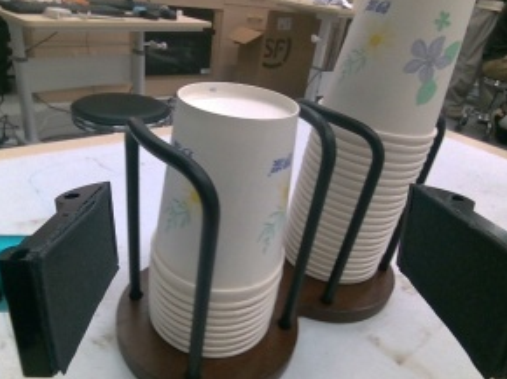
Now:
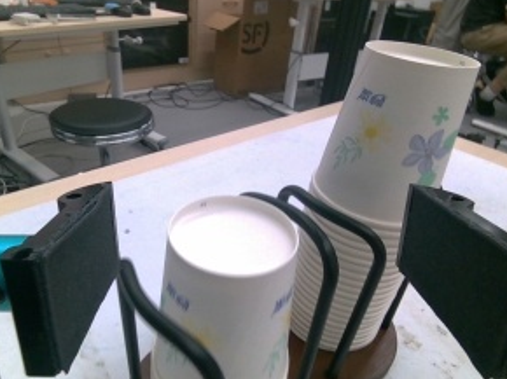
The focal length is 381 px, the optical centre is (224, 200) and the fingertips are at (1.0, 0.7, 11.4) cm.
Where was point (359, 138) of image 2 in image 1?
[364, 48]
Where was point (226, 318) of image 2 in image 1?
[225, 166]
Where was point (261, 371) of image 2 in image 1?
[255, 240]
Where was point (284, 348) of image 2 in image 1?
[278, 229]
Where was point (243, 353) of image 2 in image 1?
[240, 209]
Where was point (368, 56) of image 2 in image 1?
out of view
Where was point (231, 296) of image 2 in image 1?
[231, 140]
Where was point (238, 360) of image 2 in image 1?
[234, 216]
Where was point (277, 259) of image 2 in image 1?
[276, 115]
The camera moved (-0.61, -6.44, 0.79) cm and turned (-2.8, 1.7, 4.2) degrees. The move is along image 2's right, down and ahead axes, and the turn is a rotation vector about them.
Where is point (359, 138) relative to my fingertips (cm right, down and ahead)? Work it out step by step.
Match in image 1: (364, 48)
Lens distortion: small
Corrected for the turn = (364, 48) rotated by (2.8, -1.7, -4.2) degrees = (342, 18)
Disparity in y = 18 - 138 = -120 px
Pixels from centre = 18 - 200 = -182 px
Depth = (focal length * move down - pixels from centre * move ahead) / disparity = (381 * (-6.44) - (-182) * 0.79) / (-120) = (-2453.64 - (-143.78)) / (-120) = -2309.86 / (-120) = 19.2 cm
Right of the camera = (x - centre x) * depth / focal length = (359 - 224) * 19.2 / 381 = 6.8 cm
Down from the camera = (y - centre y) * depth / focal length = (138 - 200) * 19.2 / 381 = -3.1 cm
Offset = (right, down, depth) - fingertips = (6.8, -3.1, 19.2) - (1.0, 0.7, 11.4) = (5.8, -3.8, 7.8) cm
Would the fingertips close on that exact spot? no
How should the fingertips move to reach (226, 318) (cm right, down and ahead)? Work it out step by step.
Match in image 1: (225, 166)
Lens distortion: small
Corrected for the turn = (225, 166) rotated by (2.8, -1.7, -4.2) degrees = (210, 148)
Disparity in y = 148 - 318 = -170 px
Pixels from centre = 148 - 200 = -52 px
Depth = (focal length * move down - pixels from centre * move ahead) / disparity = (381 * (-6.44) - (-52) * 0.79) / (-170) = (-2453.64 - (-41.08)) / (-170) = -2412.56 / (-170) = 14.2 cm
Right of the camera = (x - centre x) * depth / focal length = (226 - 224) * 14.2 / 381 = 0.1 cm
Down from the camera = (y - centre y) * depth / focal length = (318 - 200) * 14.2 / 381 = 4.4 cm
Offset = (right, down, depth) - fingertips = (0.1, 4.4, 14.2) - (1.0, 0.7, 11.4) = (-0.9, 3.7, 2.8) cm
Would the fingertips close on that exact spot? no
